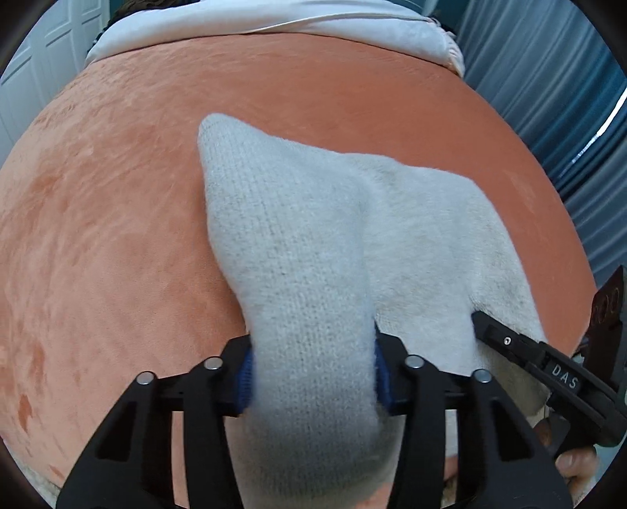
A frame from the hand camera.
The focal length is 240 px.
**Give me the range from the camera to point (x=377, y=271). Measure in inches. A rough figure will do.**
Close to 6 inches.

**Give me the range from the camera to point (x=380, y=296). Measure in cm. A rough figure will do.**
About 15 centimetres from the camera.

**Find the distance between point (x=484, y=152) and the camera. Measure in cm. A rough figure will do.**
The camera is 44 centimetres from point (x=484, y=152).

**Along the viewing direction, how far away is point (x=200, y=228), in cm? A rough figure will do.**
It's about 20 centimetres away.

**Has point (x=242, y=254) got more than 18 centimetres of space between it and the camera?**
No

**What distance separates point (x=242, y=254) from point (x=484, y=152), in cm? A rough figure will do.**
Roughly 62 centimetres in a straight line.

